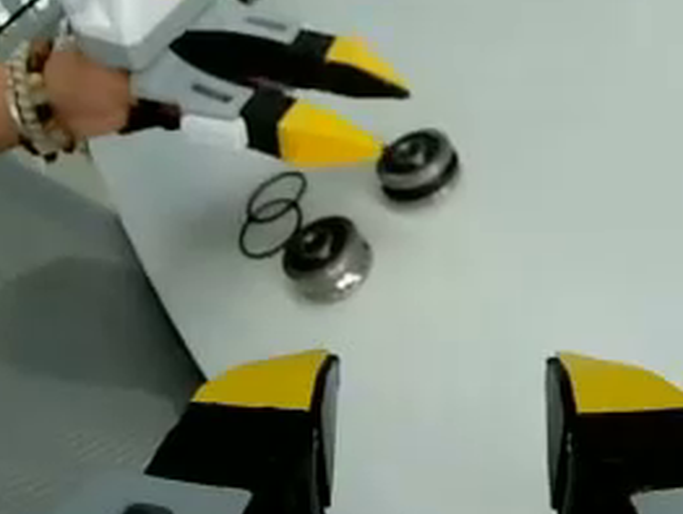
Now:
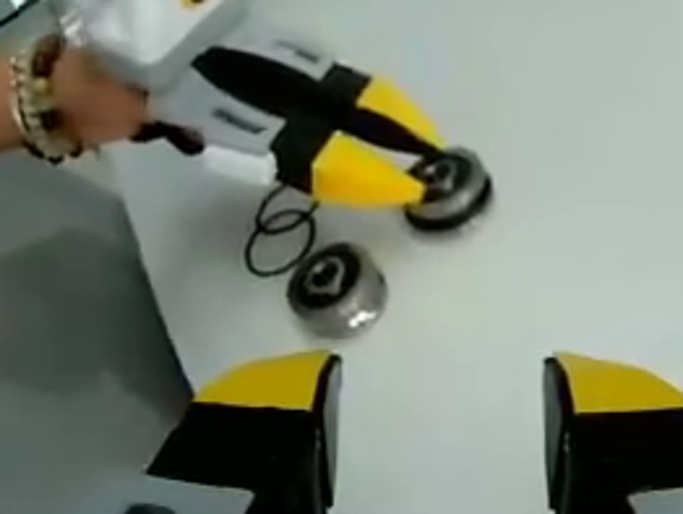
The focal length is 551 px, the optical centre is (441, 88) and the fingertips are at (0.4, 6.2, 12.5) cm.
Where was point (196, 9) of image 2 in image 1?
out of view
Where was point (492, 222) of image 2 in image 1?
[462, 192]
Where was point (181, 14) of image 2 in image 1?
out of view
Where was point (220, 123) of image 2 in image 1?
[196, 96]
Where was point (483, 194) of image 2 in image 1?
[451, 166]
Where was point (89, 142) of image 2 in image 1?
[81, 135]
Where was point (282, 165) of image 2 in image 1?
[252, 130]
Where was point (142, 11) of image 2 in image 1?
[121, 0]
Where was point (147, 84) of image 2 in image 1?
[129, 65]
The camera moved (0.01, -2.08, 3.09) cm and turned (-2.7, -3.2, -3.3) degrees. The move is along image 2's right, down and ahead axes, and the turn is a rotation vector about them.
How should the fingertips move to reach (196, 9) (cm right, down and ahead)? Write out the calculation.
Same point in image 1: out of view, so can't triangulate
Depth ~ 22.6 cm
Right of the camera ~ -10.9 cm
Down from the camera ~ -3.5 cm
From the fingertips = (right, down, depth) - fingertips = (-10.9, -3.5, 22.6) - (0.4, 6.2, 12.5) = (-11.3, -9.7, 10.1) cm
Is that point where the fingertips would close? no
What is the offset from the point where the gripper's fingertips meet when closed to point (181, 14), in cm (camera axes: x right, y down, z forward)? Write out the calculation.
Same point in image 1: out of view, so can't triangulate
Depth ~ 21.8 cm
Right of the camera ~ -11.3 cm
Down from the camera ~ -3.2 cm
From the fingertips = (right, down, depth) - fingertips = (-11.3, -3.2, 21.8) - (0.4, 6.2, 12.5) = (-11.7, -9.4, 9.3) cm
Is that point where the fingertips would close? no
